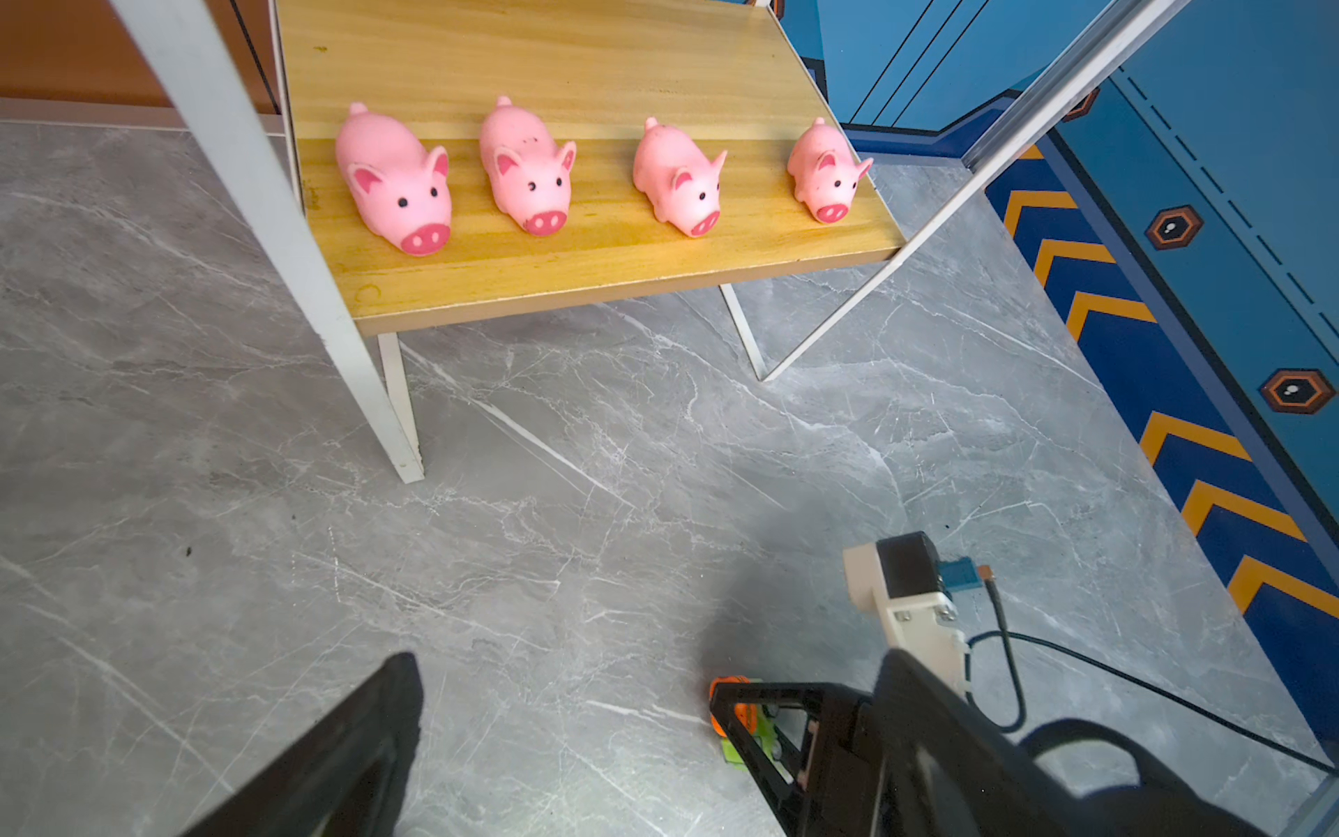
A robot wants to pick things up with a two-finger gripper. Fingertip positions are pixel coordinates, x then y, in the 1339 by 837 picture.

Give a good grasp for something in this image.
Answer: [[612, 160], [734, 229]]

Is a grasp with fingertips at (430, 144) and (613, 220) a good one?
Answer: Yes

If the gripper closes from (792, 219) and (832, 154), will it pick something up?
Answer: Yes

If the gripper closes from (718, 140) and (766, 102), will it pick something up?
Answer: No

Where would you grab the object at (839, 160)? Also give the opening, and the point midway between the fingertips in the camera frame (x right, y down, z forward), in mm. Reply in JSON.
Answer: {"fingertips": [[783, 140], [858, 204]], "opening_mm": 54, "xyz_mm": [94, -124, 262]}

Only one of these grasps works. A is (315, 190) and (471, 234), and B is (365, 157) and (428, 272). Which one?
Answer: A

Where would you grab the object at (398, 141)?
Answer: [[326, 139], [474, 253]]

